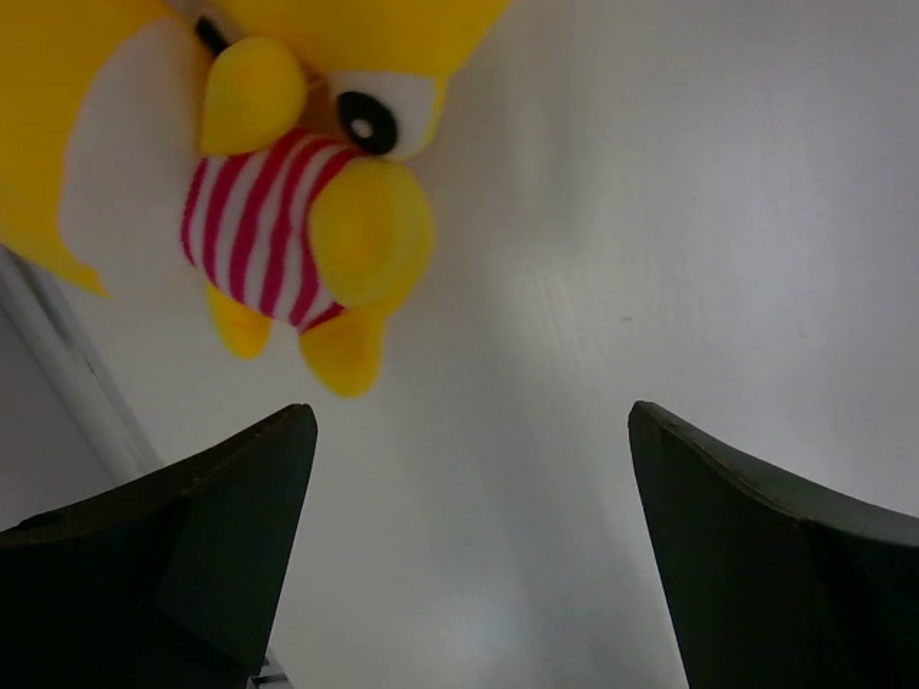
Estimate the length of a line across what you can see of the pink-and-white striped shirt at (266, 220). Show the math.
True span ~ 6.2 cm
Edge pixels: (257, 310), (274, 143)
Apparent span = sqrt((274 - 257)**2 + (310 - 143)**2) = 168 px
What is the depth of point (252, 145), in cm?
18.3
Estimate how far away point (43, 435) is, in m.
0.30
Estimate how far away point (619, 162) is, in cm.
24.3
